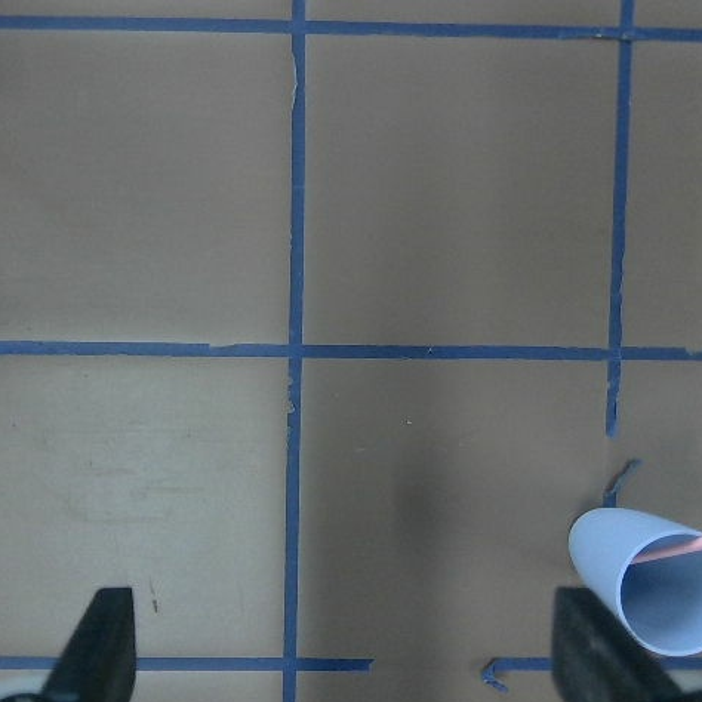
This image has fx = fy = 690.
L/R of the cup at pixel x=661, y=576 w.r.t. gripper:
right
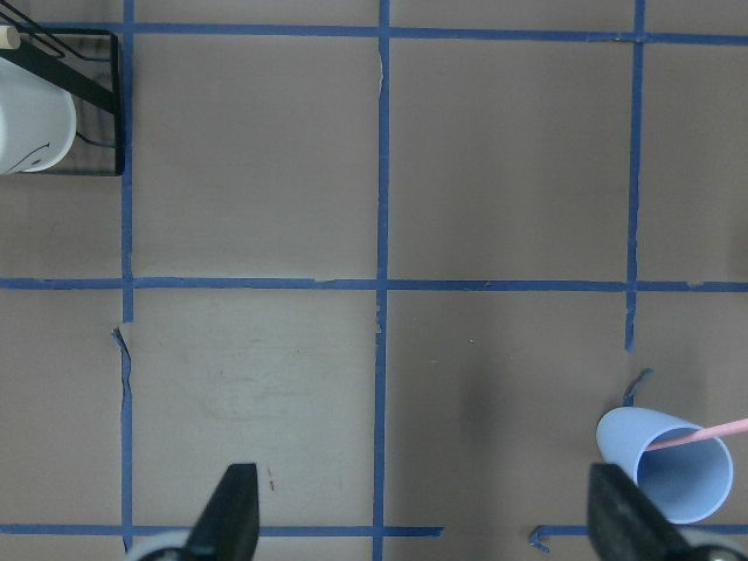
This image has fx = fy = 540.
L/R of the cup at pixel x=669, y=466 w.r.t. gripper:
right
